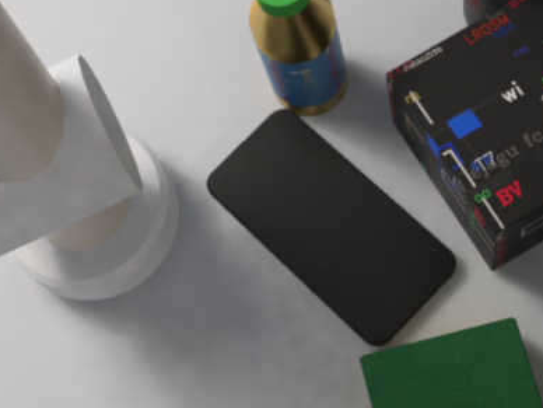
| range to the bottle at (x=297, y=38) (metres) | 0.610 |
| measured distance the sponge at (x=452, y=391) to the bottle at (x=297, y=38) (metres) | 0.206 |
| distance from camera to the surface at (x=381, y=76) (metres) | 0.702 |
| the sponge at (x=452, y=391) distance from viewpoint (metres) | 0.603 |
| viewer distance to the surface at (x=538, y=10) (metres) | 0.618 |
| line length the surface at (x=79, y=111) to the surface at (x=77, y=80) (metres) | 0.017 |
